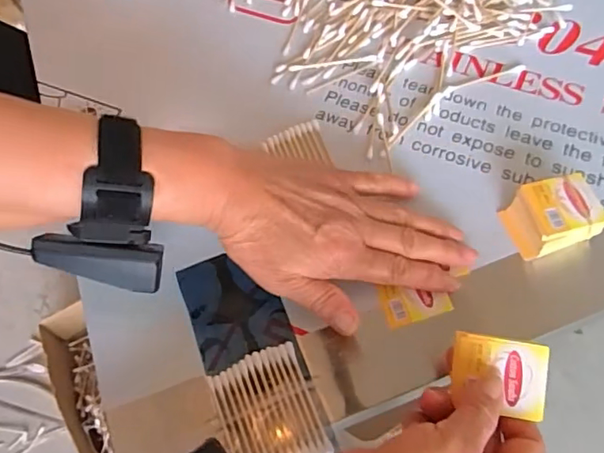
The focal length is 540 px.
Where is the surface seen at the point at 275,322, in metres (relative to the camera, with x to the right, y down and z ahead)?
(-0.017, 0.062, 0.350)

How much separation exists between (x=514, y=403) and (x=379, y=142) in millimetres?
208

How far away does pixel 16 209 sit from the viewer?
0.278m

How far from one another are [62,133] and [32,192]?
0.034m

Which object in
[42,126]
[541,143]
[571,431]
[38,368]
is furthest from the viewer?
[38,368]

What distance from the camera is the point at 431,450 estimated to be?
245 mm

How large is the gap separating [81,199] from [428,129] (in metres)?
0.255

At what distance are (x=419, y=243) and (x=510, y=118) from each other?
146 mm

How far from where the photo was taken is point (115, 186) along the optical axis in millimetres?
283

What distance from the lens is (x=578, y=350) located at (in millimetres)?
777

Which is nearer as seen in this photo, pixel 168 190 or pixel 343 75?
pixel 168 190

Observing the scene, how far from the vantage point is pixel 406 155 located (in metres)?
0.405

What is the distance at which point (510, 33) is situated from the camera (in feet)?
1.474

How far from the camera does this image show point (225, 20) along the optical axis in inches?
19.11

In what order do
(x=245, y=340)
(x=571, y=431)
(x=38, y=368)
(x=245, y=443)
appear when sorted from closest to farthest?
1. (x=245, y=443)
2. (x=245, y=340)
3. (x=571, y=431)
4. (x=38, y=368)

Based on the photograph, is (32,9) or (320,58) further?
(32,9)

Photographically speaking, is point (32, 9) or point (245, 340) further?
point (32, 9)

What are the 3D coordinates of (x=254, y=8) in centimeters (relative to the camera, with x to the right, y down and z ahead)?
(-4.2, -19.4, 48.6)

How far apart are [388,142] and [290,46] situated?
0.415 feet

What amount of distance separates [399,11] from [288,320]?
27.9cm

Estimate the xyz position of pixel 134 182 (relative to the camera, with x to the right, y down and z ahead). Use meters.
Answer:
(-0.088, -0.023, 0.287)

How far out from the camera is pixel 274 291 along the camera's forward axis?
1.054 feet

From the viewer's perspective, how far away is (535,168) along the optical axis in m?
0.392
